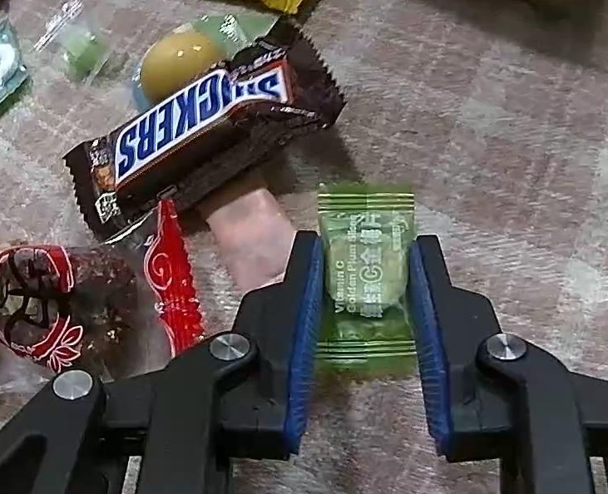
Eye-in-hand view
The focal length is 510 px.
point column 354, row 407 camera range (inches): 5.0
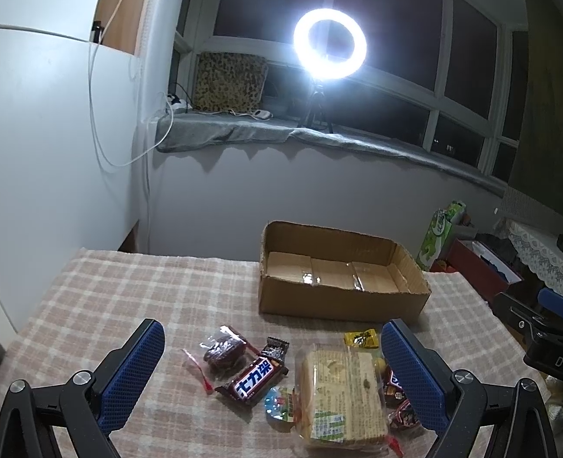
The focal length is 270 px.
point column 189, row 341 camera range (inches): 11.3
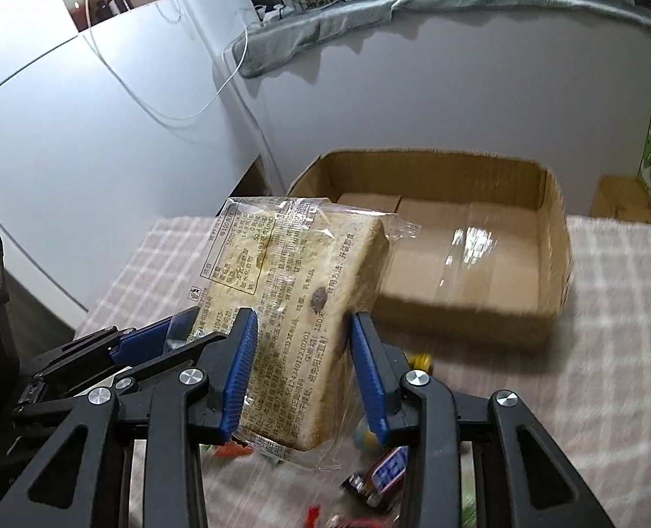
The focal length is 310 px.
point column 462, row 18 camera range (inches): 16.4
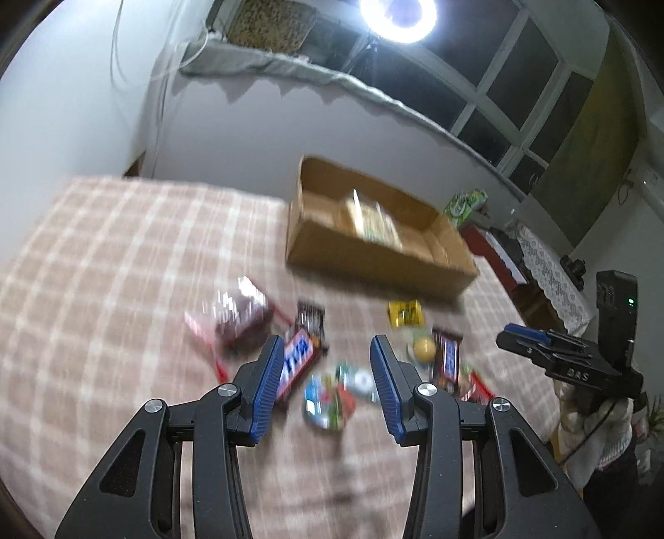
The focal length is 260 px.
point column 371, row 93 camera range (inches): 22.8
